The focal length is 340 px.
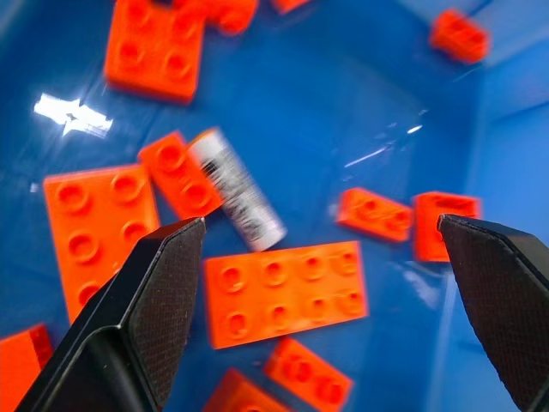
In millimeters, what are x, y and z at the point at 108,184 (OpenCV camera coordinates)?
(-54, -7, 113)

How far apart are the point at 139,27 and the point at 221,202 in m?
0.073

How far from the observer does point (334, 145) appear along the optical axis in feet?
0.556

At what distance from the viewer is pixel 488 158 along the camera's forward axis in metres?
0.187

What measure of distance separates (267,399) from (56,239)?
90 millimetres

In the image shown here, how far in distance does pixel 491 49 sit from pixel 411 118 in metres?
0.070

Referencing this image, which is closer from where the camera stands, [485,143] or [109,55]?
[109,55]

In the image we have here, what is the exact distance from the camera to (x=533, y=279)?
0.218 ft

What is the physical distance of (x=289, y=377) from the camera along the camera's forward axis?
0.131 m

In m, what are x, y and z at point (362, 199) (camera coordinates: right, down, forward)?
(0.043, -0.003, 0.159)

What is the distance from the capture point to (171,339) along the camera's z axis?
0.243ft

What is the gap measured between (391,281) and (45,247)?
0.149 m

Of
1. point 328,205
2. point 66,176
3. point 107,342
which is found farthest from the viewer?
point 328,205

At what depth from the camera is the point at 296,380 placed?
131mm

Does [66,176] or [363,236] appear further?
[363,236]

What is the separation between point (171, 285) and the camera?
77 millimetres

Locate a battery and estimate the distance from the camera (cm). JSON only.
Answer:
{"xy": [238, 190], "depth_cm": 13.6}

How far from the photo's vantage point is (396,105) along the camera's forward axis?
0.191 meters
